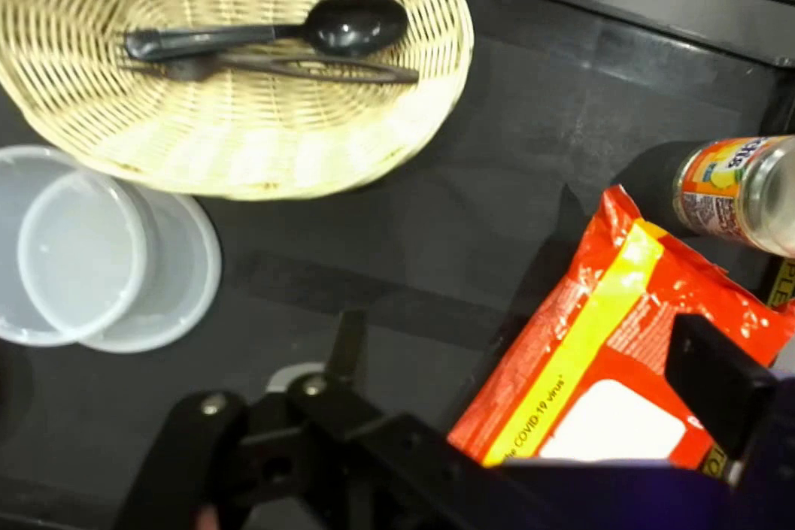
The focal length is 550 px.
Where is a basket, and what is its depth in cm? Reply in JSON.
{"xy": [241, 136], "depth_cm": 31.6}
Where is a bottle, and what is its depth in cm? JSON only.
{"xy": [793, 194], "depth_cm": 25.5}
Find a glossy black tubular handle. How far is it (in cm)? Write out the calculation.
Position in the image: (155, 46)
Edge pixels: (124, 46), (275, 40)
Size in the image = sqrt((275 - 124)^2 + (46 - 40)^2) = 151 px
Real size ≈ 8.3 cm
Distance = focal length * real size / size in the image = 550 * 8.3 / 151 = 30.2 cm
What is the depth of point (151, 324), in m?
0.338
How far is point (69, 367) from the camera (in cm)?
35.0
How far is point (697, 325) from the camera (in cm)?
14.6
